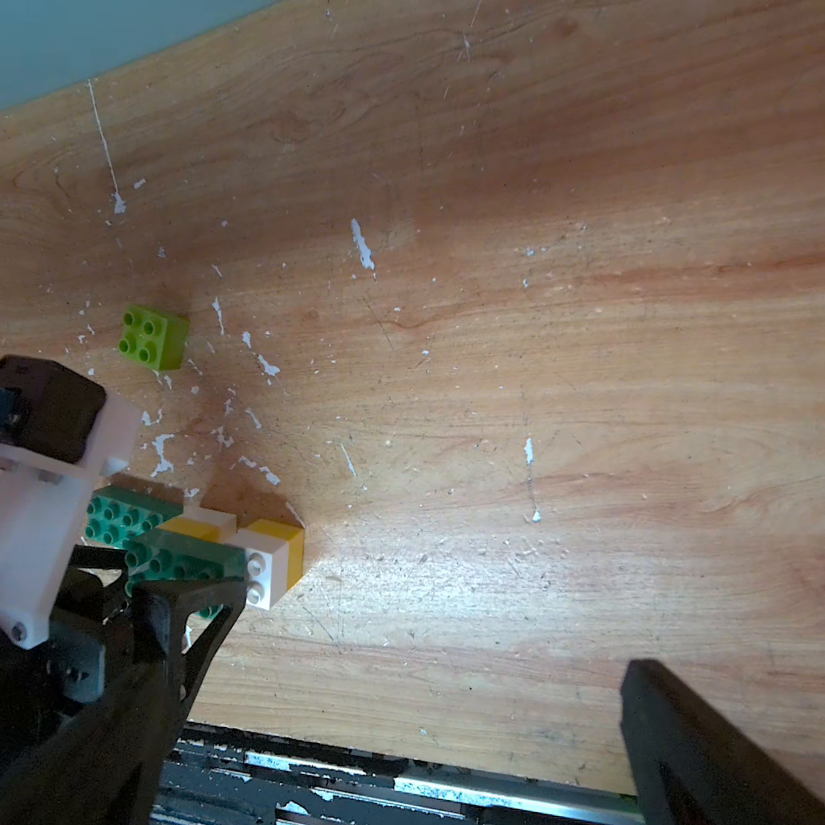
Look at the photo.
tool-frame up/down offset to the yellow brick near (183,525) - down 9 cm
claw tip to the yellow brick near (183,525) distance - 22 cm
